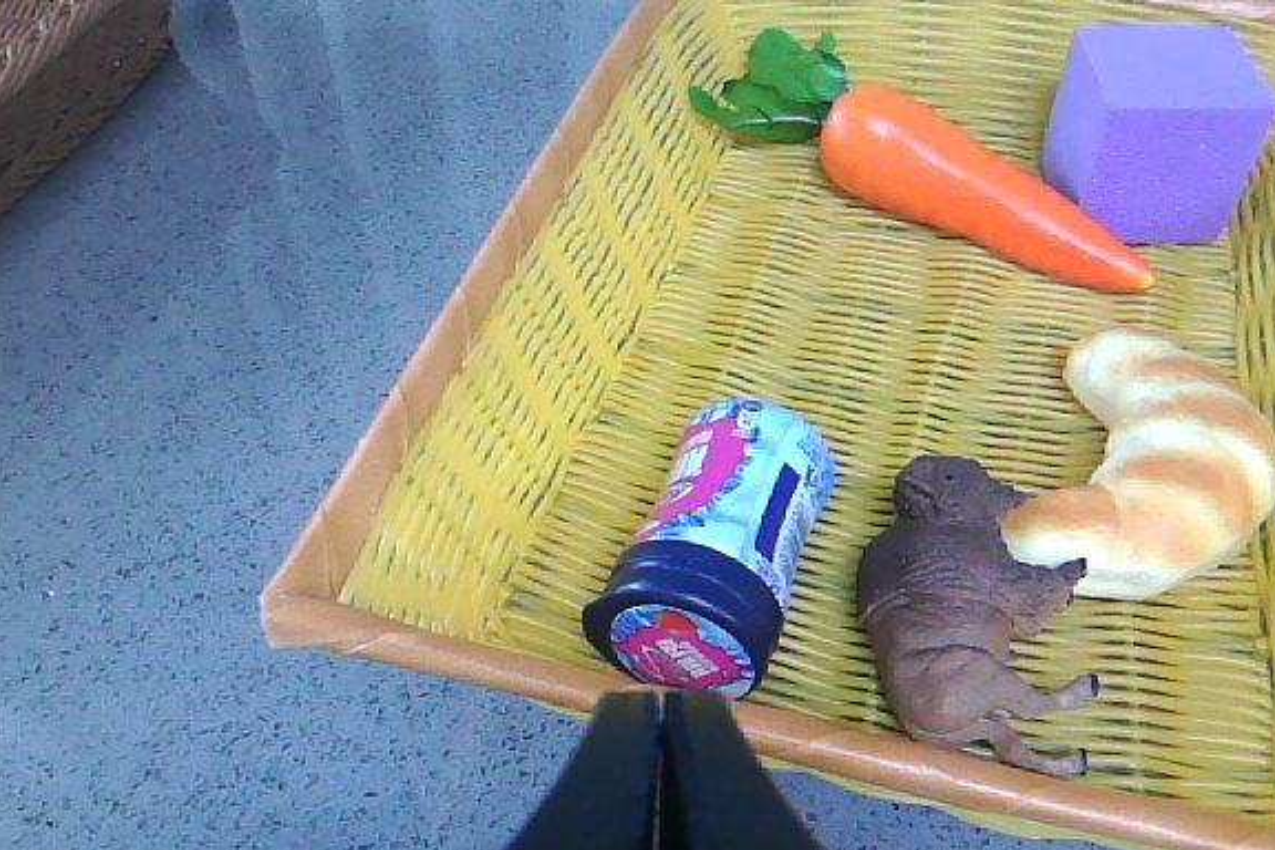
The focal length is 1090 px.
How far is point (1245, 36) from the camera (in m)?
0.448
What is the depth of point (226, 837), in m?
0.291
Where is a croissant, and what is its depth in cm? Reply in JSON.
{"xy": [1156, 470], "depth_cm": 31.4}
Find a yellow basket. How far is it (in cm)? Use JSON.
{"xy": [468, 330], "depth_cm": 30.8}
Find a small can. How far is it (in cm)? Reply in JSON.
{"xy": [716, 547], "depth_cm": 27.7}
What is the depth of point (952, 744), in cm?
28.2
